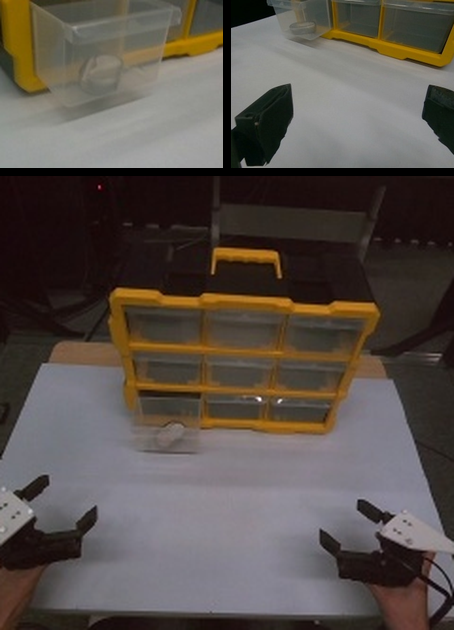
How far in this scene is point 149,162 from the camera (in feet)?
0.819

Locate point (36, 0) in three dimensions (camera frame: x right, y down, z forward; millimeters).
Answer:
(-75, -83, 284)

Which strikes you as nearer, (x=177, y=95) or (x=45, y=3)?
(x=45, y=3)

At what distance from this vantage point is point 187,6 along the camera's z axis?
420mm

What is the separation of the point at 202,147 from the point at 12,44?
206 millimetres

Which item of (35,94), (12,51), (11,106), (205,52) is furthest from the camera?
(205,52)

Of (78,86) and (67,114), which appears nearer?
(78,86)

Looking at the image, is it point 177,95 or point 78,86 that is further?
point 177,95

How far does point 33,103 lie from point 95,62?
0.324 ft

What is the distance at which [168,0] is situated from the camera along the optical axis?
0.394 m

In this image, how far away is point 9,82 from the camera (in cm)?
34.8

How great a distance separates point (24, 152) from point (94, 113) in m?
0.091

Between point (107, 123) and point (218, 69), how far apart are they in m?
0.209

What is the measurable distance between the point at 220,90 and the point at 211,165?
5.50 inches

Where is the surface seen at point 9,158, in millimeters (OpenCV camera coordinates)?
(-88, 64, 235)

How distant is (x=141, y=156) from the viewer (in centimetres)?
25.5

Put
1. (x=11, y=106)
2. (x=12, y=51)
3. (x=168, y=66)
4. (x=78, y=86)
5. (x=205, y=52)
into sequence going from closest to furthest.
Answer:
(x=78, y=86)
(x=12, y=51)
(x=11, y=106)
(x=168, y=66)
(x=205, y=52)

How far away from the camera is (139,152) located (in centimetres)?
25.9

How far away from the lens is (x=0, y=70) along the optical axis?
0.375 meters

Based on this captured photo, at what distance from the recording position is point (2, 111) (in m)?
0.293

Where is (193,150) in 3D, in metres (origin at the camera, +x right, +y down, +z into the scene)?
(0.073, 0.060, 0.269)

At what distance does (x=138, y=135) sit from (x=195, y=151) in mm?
53

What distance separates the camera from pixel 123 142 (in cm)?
26.9
